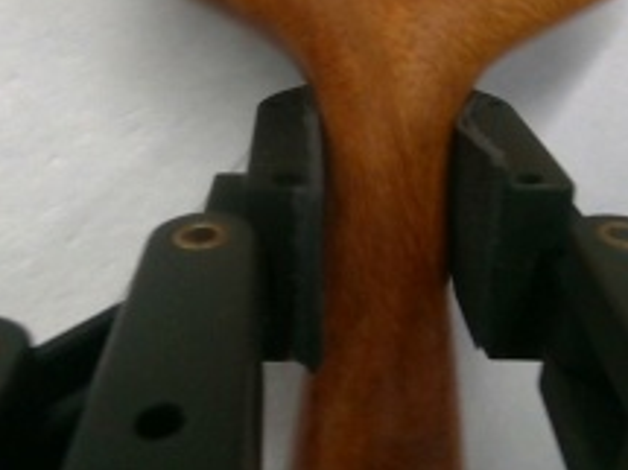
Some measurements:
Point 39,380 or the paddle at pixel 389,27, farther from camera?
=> The paddle at pixel 389,27.
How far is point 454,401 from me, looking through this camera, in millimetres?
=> Approximately 93 millimetres.
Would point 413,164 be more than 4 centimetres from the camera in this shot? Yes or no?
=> Yes.
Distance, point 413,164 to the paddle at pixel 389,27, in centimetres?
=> Approximately 2 centimetres.
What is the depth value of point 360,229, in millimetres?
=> Approximately 91 millimetres.
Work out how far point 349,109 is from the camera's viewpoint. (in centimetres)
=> Approximately 9 centimetres.
